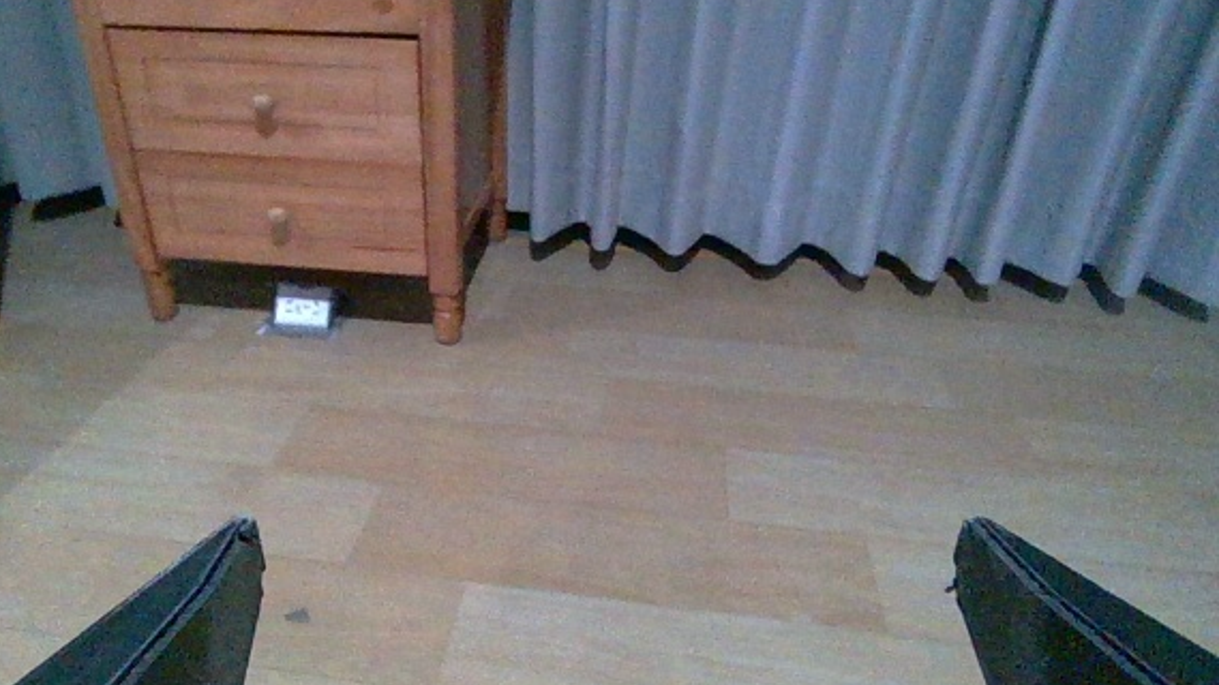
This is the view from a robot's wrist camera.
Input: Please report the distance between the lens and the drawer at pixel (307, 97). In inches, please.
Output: Around 38.2 in
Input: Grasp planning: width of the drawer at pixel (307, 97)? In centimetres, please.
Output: Around 13.8 cm
